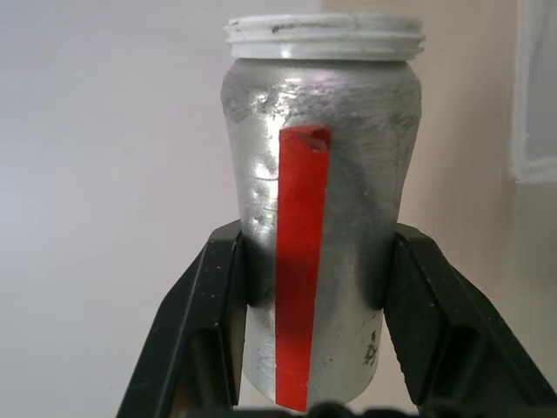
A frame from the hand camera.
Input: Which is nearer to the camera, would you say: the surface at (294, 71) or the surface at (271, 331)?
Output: The surface at (294, 71)
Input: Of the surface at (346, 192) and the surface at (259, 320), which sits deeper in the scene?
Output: The surface at (259, 320)
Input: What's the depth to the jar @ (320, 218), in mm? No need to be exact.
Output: 68mm
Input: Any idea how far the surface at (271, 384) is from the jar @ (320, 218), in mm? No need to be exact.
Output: 55mm
